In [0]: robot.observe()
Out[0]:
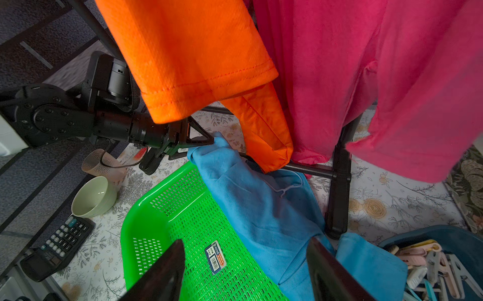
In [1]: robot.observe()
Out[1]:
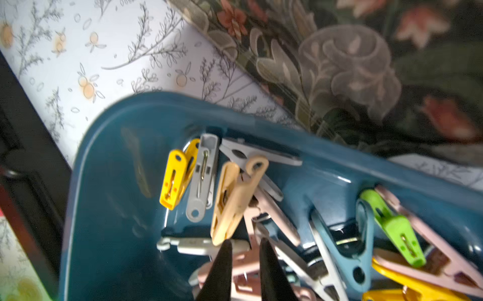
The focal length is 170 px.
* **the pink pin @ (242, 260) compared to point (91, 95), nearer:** The pink pin @ (242, 260).
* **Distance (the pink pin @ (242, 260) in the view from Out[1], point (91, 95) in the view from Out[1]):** 18.4 centimeters.
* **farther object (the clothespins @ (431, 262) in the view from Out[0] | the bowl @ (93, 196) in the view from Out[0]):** The bowl.
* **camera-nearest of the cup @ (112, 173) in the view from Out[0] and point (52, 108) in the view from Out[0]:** Point (52, 108) in the view from Out[0].
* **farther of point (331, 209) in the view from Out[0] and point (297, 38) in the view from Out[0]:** Point (331, 209) in the view from Out[0].
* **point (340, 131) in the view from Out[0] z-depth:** 28.8 centimeters.
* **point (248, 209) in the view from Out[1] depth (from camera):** 11.4 centimeters.
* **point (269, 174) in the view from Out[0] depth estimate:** 44.2 centimeters.
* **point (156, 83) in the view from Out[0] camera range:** 12.9 centimeters.
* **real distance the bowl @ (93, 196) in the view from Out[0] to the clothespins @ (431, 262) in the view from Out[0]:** 83.0 centimeters.
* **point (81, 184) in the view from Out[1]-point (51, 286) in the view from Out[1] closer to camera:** Point (81, 184) in the view from Out[1].
